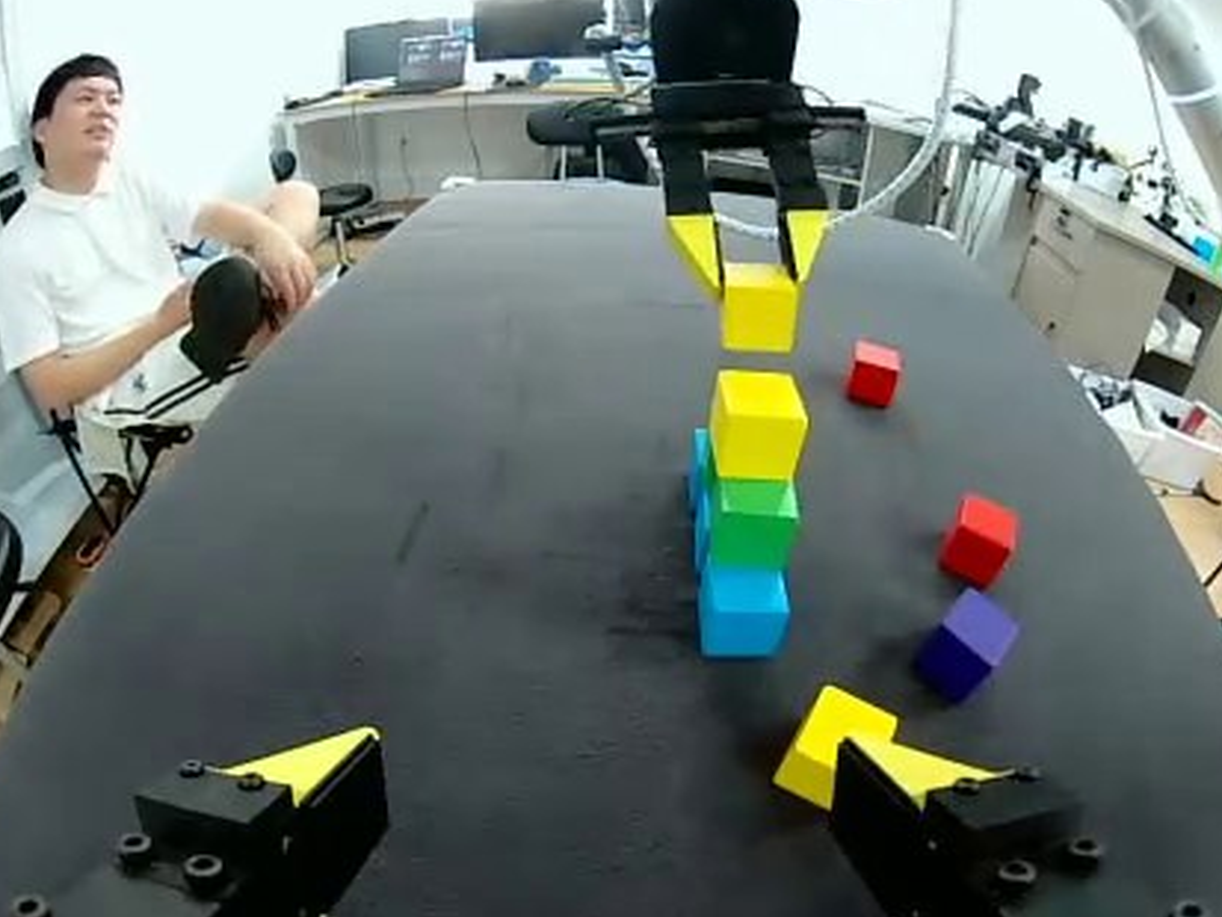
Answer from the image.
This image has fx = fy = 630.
Query: If you scatter-plot the objects' pixel coordinates on matplotlib's default y-up axes without inverting them, which of the yellow cube located at (x=758, y=424) or the purple cube located at (x=969, y=646) is plotted lower?
A) the purple cube B) the yellow cube
Result: B)
Query: If this photo were mirrored horizontally, would the purple cube located at (x=969, y=646) appear to the right or left of the yellow cube located at (x=758, y=424)?
A) right B) left
Result: B)
Query: Sweeping your eyes across from the right edge, would the red cube located at (x=980, y=542) be seen before or after the midpoint?
A) after B) before
Result: B)
Query: Suppose the right side of the image were blacked out. Would the red cube located at (x=980, y=542) be hidden?
A) yes B) no
Result: A)
Query: Sharing only one half of the picture, left or right, which half would mostly leave out the purple cube located at (x=969, y=646)?
A) right B) left
Result: B)
